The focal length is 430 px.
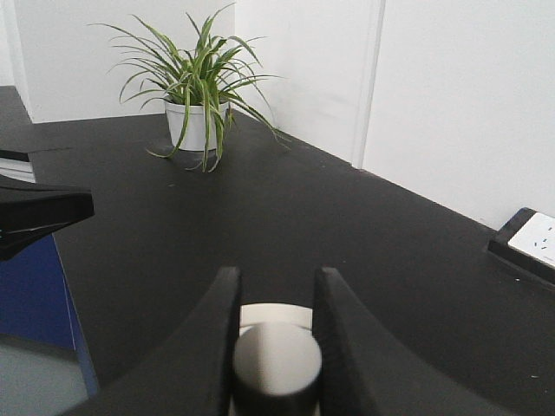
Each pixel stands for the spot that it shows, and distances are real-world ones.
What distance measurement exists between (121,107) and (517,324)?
4.208 ft

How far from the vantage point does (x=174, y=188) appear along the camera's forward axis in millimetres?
941

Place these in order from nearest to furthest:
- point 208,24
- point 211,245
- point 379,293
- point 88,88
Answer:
point 379,293
point 211,245
point 208,24
point 88,88

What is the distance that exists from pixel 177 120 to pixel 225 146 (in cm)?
15.3

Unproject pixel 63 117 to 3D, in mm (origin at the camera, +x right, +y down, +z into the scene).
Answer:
(-666, -219, 1366)

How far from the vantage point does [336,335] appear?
8.7 cm

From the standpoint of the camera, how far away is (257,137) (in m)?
1.336

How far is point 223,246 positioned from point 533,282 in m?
0.495

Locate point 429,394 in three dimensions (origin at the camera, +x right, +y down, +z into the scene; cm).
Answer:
(2.3, 3.2, 6.7)

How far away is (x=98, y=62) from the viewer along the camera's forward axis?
135.8cm

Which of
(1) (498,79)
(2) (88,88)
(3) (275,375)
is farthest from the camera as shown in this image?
(2) (88,88)

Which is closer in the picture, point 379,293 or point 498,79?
point 379,293

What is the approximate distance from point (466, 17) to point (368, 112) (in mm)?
316

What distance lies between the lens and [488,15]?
789mm

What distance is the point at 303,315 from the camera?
195 millimetres

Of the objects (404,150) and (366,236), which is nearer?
(366,236)

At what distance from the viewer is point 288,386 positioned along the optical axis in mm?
86

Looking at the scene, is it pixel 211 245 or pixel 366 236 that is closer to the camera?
pixel 211 245

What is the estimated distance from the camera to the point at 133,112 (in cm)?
147.7

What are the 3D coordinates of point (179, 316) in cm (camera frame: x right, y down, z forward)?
(-12.8, 16.9, 56.8)

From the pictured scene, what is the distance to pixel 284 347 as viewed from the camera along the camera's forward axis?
0.094 m

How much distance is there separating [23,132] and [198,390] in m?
1.385

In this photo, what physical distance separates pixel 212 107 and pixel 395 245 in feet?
1.843
